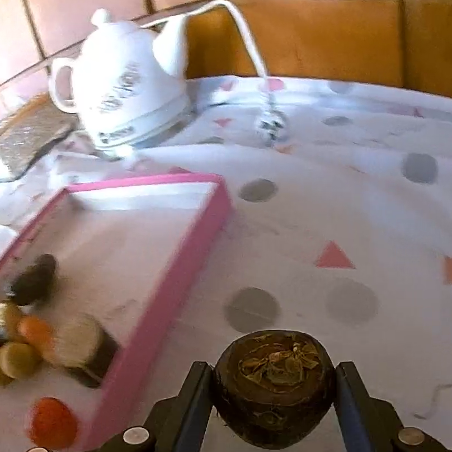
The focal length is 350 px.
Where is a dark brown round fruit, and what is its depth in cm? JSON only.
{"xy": [273, 385], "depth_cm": 10.6}
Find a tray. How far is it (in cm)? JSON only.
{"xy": [173, 273], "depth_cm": 19.0}
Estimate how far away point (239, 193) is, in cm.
27.4
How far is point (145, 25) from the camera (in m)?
0.406
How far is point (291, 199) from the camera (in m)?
0.260
